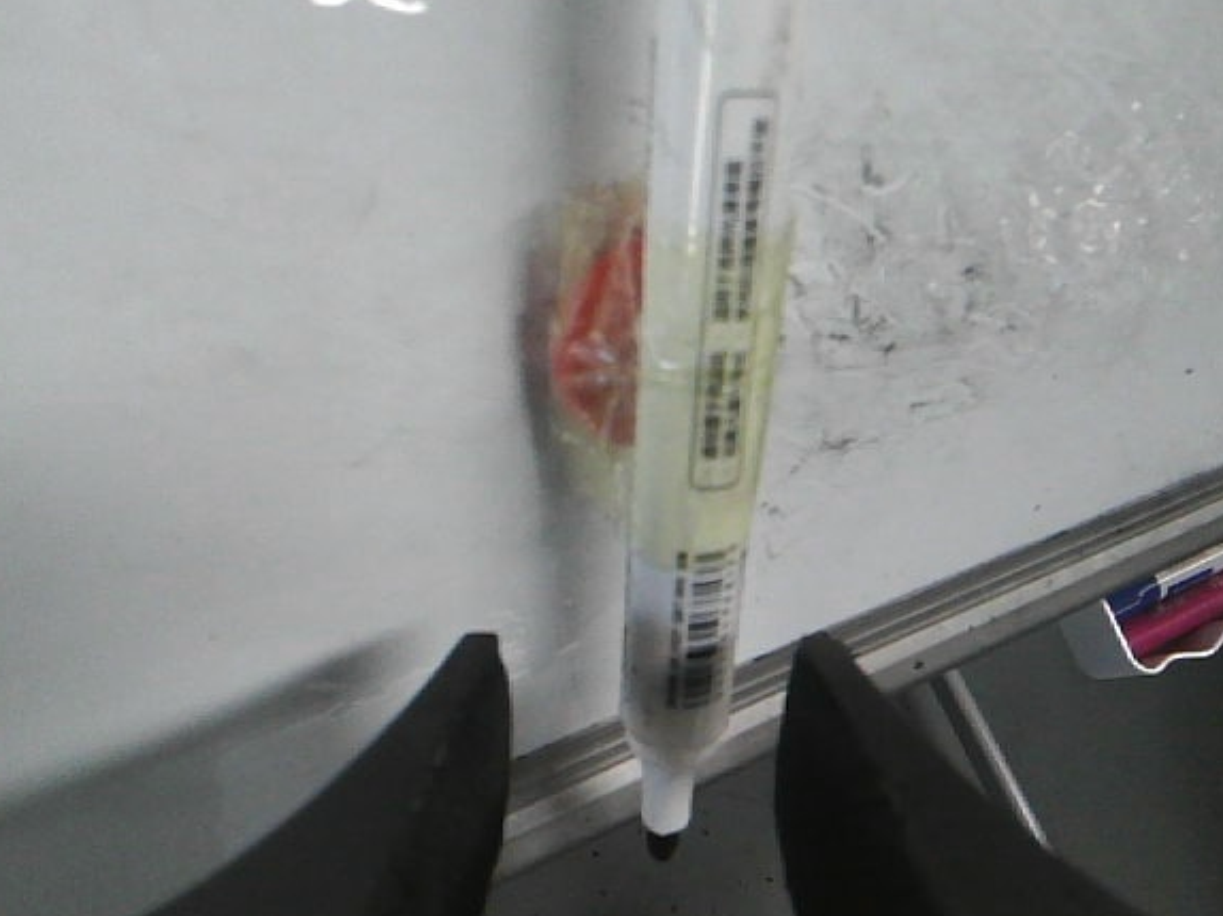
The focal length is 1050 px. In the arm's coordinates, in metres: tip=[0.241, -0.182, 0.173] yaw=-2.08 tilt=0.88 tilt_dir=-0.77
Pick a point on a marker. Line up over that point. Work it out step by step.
Marker: at (719, 224)
Spot straight below the gripper: (529, 778)
Offset right in the picture: about -0.005 m (as if seen from straight overhead; perspective puts the point's pixel right of the landing spot)
Offset up in the picture: about 0.042 m
Picture right, in the arm's axes = (cos(yaw), sin(yaw)) = (cos(-2.08), sin(-2.08)) = (-0.487, -0.873)
Picture up, in the arm's axes = (-sin(yaw), cos(yaw)) = (0.873, -0.487)
Move = offset right * picture right + offset up * picture up = -0.005 * (-0.487, -0.873) + 0.042 * (0.873, -0.487) = (0.039, -0.016) m
New position = tip + move = (0.241, -0.182) + (0.039, -0.016) = (0.280, -0.198) m
Distance to move = sqrt(0.039^2 + (-0.016)^2) = 0.042 m
Lined up to begin with (within 0.02 m)? 0.042 >= 0.02, so no
